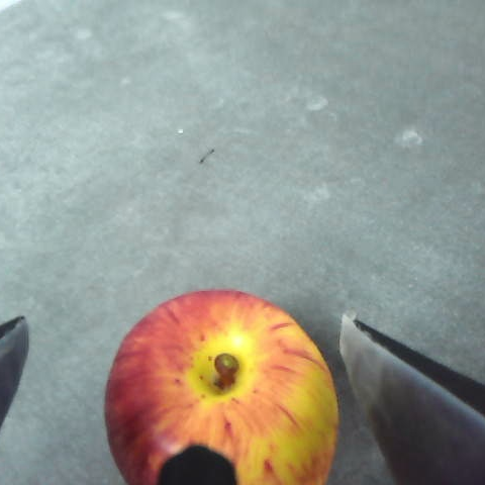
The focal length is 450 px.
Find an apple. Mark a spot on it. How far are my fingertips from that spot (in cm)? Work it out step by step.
Where the fingertips would meet: at (190, 329), depth ~ 13.4 cm
Apple: at (217, 371), depth ~ 12.6 cm
Forward = object depth - fingertip depth = 12.6 - 13.4 = -0.8 cm
Right of the fingertips ~ 0.8 cm
Down from the fingertips ~ 1.0 cm
Total distance = sqrt(forward**2 + right**2 + down**2) = sqrt((-0.8)**2 + 0.8**2 + 1.0**2) = 1.5 cm
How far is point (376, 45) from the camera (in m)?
0.330
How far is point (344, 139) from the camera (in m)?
0.273
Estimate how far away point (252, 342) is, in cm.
13.1
